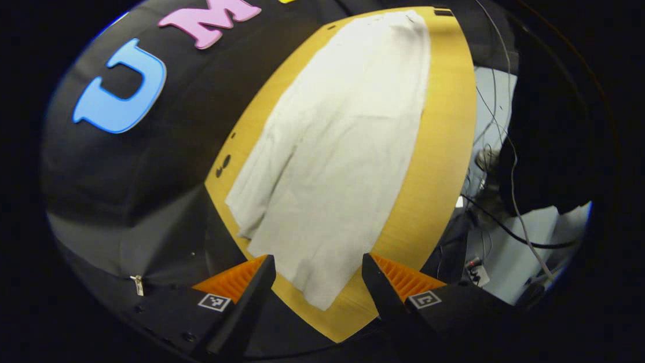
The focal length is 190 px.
> Which is closest to the camera between the spot at pixel (x=332, y=137) and the spot at pixel (x=255, y=132)?
the spot at pixel (x=332, y=137)
> which is deeper the spot at pixel (x=390, y=66) or the spot at pixel (x=228, y=276)
the spot at pixel (x=390, y=66)
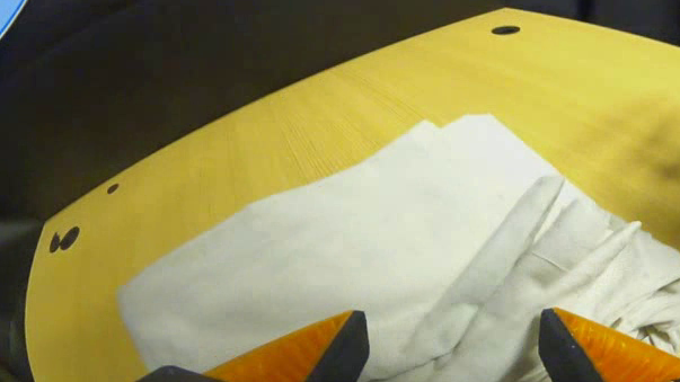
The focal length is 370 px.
> Which is closest to the camera between the spot at pixel (x=277, y=17) and the spot at pixel (x=610, y=176)?
the spot at pixel (x=610, y=176)
> which is deeper the spot at pixel (x=457, y=60) or the spot at pixel (x=540, y=78)
the spot at pixel (x=457, y=60)
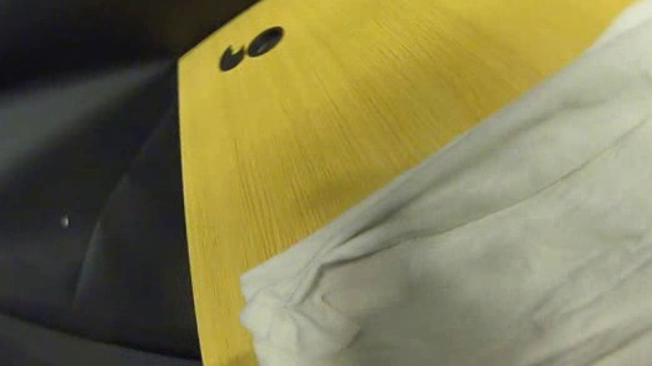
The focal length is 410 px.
> Which is closest to the camera between the spot at pixel (x=514, y=211) and the spot at pixel (x=13, y=31)?
the spot at pixel (x=514, y=211)
> which is deeper the spot at pixel (x=170, y=26) or the spot at pixel (x=361, y=11)
the spot at pixel (x=170, y=26)
